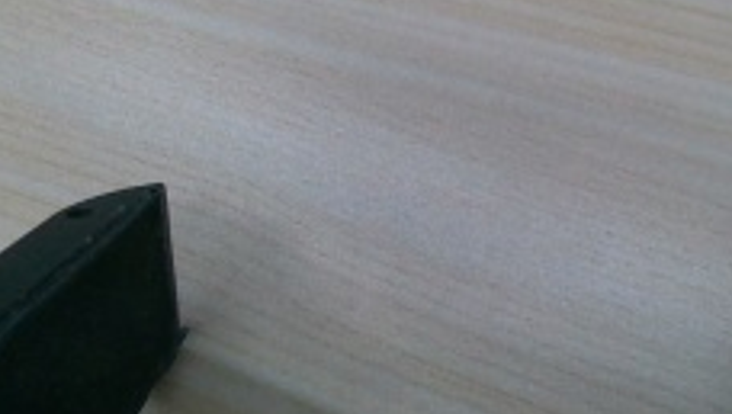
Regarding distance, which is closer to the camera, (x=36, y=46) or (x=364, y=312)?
(x=364, y=312)

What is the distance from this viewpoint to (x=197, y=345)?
10.4 centimetres

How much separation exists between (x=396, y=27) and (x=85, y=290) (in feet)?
0.239

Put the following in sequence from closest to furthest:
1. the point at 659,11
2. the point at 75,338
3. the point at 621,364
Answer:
the point at 75,338, the point at 621,364, the point at 659,11

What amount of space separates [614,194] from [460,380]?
37mm

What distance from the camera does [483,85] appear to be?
11.6 cm

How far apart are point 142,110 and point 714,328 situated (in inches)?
3.78

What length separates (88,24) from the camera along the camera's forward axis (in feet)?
0.418

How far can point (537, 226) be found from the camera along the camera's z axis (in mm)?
106

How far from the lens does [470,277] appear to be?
104 millimetres

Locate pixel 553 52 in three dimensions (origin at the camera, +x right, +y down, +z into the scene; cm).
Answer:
(3.3, -2.7, 11.7)

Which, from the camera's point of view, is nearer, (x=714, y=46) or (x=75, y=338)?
(x=75, y=338)

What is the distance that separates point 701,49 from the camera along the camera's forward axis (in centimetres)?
11.4

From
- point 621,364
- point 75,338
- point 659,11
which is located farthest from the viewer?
point 659,11

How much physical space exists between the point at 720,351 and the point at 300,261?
62 mm

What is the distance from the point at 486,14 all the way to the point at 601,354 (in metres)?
0.061

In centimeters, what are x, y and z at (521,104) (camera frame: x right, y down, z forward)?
(2.6, -1.7, 11.4)

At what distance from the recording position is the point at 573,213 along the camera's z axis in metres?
0.106

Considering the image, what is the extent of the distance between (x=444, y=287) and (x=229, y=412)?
3.4 centimetres

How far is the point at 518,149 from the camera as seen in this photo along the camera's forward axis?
0.110m

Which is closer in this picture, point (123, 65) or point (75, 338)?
point (75, 338)

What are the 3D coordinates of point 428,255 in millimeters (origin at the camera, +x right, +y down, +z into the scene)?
(10, 7, 106)

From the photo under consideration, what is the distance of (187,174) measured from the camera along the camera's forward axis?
0.114 m
